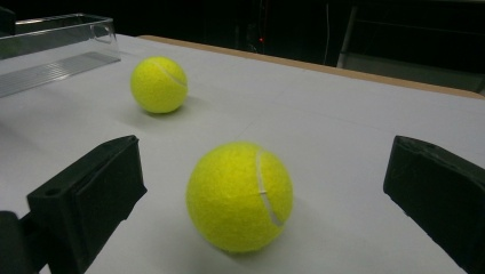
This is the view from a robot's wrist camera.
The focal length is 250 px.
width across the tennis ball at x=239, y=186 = 2.3 in.
